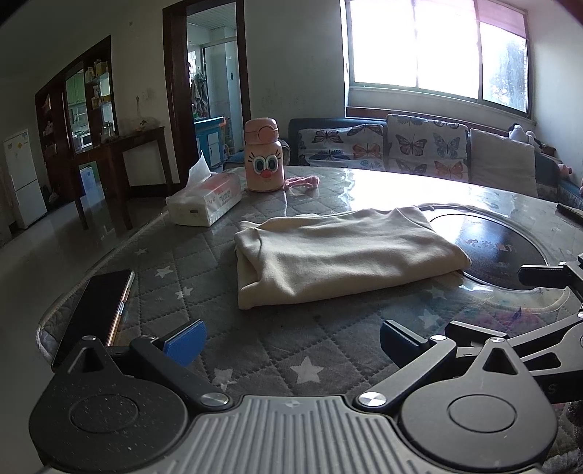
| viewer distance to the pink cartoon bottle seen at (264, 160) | 1.7 ft |
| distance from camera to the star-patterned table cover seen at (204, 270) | 1.1 ft |
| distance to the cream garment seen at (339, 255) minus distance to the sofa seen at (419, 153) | -4.3 ft |
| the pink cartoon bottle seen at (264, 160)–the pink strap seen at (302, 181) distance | 0.3 ft |
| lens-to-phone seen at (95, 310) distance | 0.8 ft |
